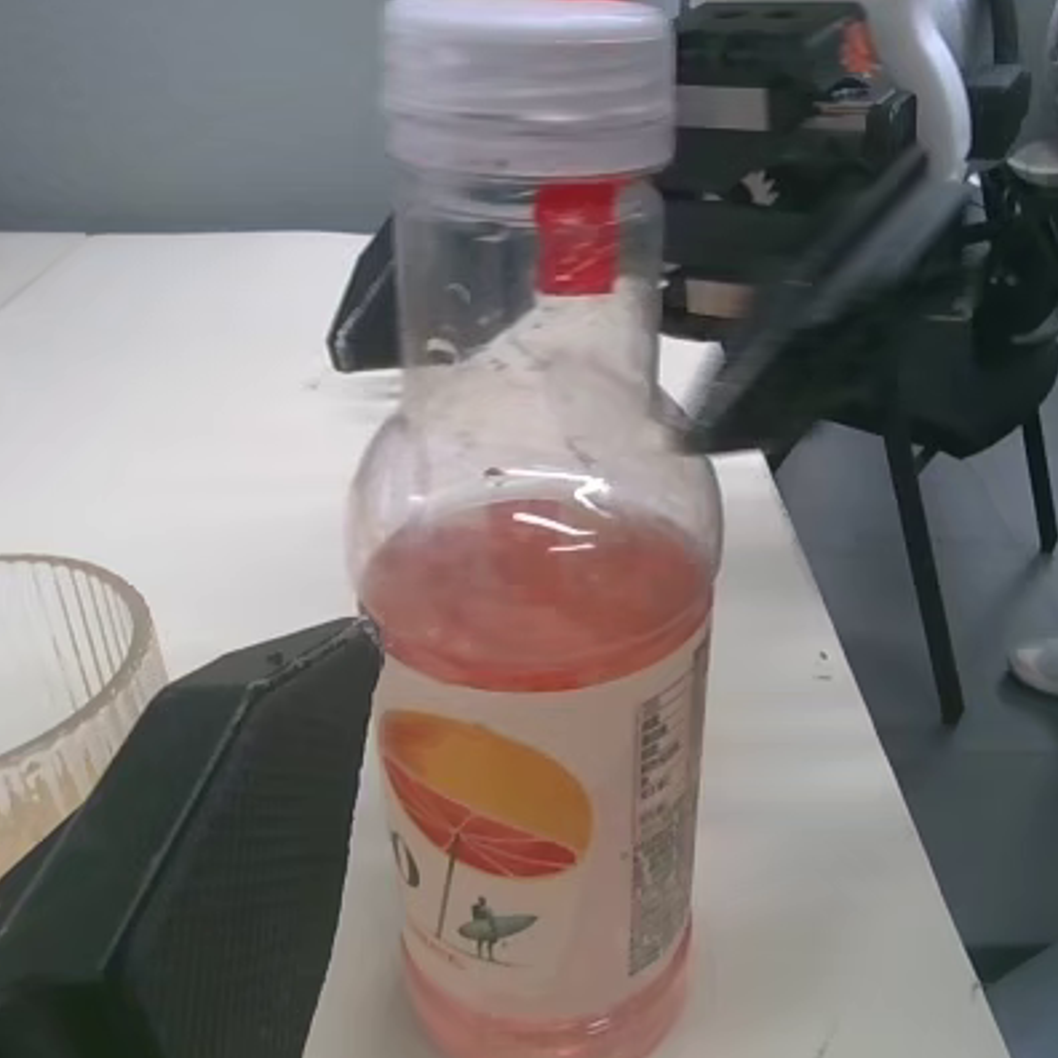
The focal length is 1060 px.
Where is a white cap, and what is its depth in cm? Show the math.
Pixel: (508, 81)
Endpoints: (386, 85), (671, 85)
Size in the image = 671 - 386 = 285 px
Actual size ≈ 3.5 cm
Distance = focal length * actual size / size in the image = 1060 * 3.5 / 285 = 13.0 cm
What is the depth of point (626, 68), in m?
0.125
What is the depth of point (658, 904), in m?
0.192
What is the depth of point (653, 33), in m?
0.127
